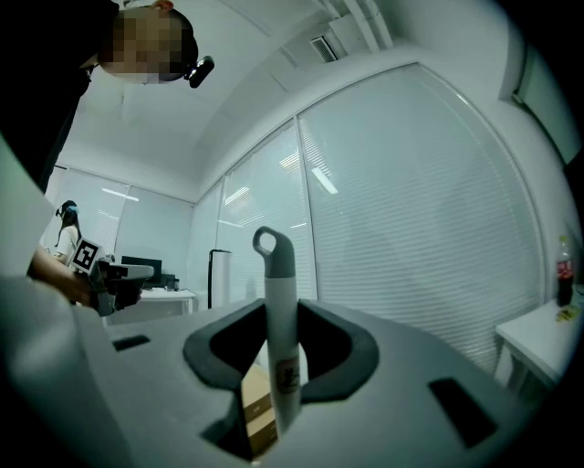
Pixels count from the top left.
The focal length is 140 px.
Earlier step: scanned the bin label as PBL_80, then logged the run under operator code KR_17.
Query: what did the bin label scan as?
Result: The bin label scanned as PBL_80.
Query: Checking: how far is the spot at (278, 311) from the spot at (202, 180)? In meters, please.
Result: 2.69
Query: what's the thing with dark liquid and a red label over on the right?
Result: It looks like a bottle of cola.
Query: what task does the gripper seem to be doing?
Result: Gripping a light stick-like item with a grey looped end
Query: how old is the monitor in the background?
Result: Can't tell its age from a photo
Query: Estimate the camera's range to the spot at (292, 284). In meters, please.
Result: 0.09
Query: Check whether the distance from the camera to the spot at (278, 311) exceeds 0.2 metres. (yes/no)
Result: No
